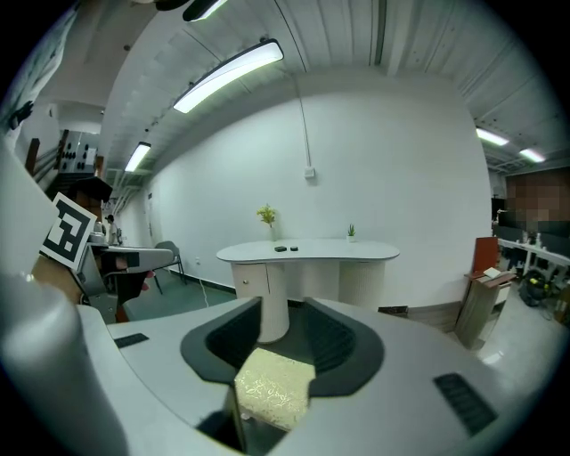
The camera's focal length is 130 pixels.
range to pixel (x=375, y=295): 63.5 centimetres
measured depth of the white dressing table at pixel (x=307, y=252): 77.0 centimetres
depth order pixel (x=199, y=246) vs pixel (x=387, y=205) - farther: Pixel (x=199, y=246)
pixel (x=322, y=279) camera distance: 116.1 centimetres
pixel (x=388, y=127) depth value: 77.6 centimetres
